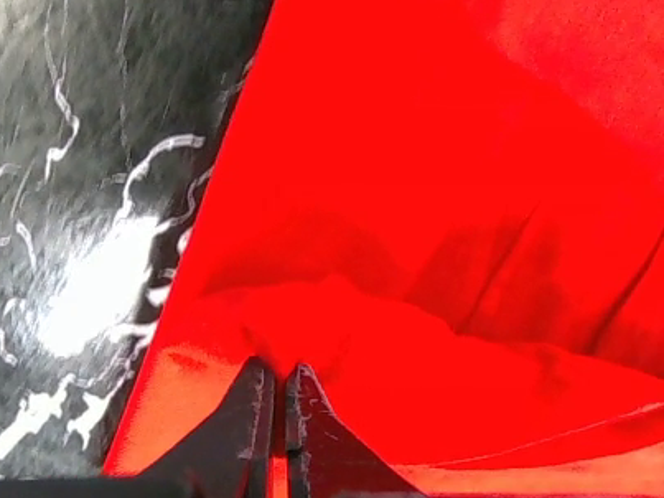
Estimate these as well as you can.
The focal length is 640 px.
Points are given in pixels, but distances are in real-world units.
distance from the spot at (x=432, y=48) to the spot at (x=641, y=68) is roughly 6.4 cm
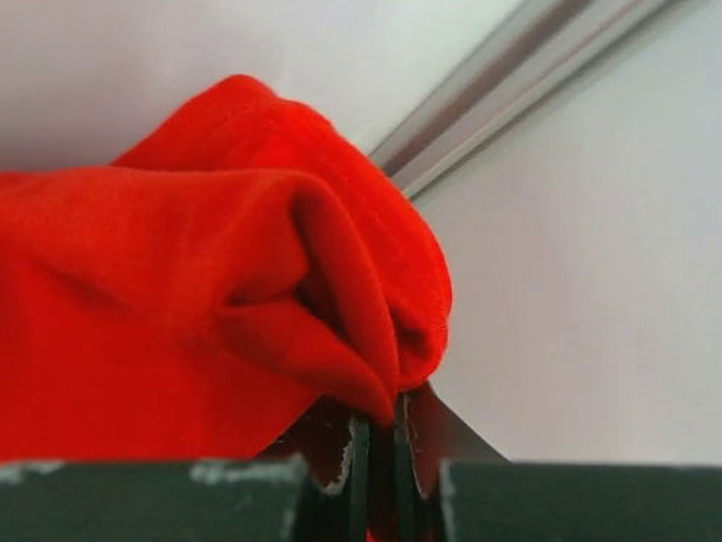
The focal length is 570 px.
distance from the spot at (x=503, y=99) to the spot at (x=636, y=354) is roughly 11.5 cm
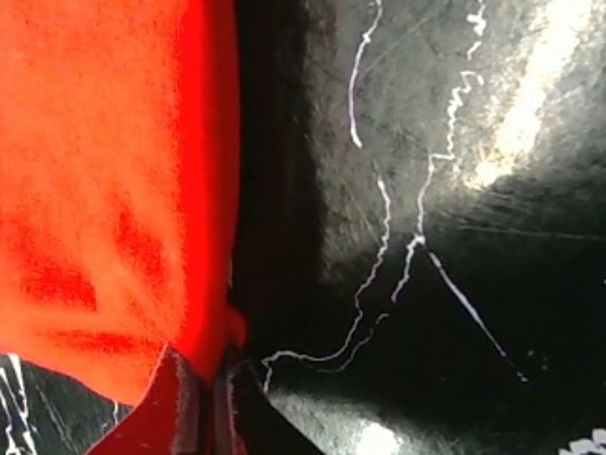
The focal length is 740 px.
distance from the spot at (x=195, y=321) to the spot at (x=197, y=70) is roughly 4.4 cm
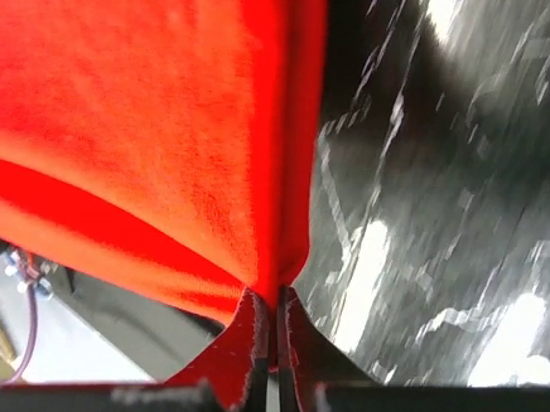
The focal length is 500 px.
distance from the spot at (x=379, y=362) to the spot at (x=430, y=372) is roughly 2.5 cm
